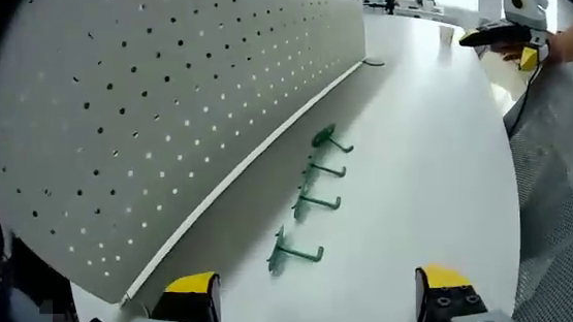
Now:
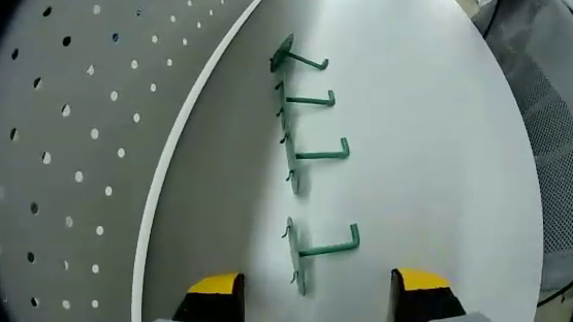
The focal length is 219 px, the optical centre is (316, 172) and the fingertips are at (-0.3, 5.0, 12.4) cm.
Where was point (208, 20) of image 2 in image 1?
[272, 107]
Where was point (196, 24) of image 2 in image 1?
[262, 110]
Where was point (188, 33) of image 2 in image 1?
[253, 115]
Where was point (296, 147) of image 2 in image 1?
[307, 194]
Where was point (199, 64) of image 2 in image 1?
[257, 141]
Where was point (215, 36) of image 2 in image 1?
[276, 121]
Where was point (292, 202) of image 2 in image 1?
[290, 222]
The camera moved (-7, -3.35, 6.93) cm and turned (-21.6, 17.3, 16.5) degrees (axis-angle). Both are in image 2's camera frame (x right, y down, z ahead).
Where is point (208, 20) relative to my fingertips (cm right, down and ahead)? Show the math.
Same point in image 1: (272, 107)
Lens distortion: too large to triangulate
Depth ≈ 15.2 cm
Right of the camera ≈ -10.3 cm
Down from the camera ≈ -14.5 cm
Offset = (right, down, depth) - fingertips = (-10.3, -14.5, 15.2) - (-0.3, 5.0, 12.4) = (-10.0, -19.5, 2.8) cm
Between the fingers? no
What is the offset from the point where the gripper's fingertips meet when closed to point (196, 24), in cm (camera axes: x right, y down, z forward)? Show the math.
Same point in image 1: (262, 110)
Lens distortion: too large to triangulate
Depth ≈ 13.9 cm
Right of the camera ≈ -10.6 cm
Down from the camera ≈ -13.1 cm
Offset = (right, down, depth) - fingertips = (-10.6, -13.1, 13.9) - (-0.3, 5.0, 12.4) = (-10.3, -18.1, 1.5) cm
Between the fingers? no
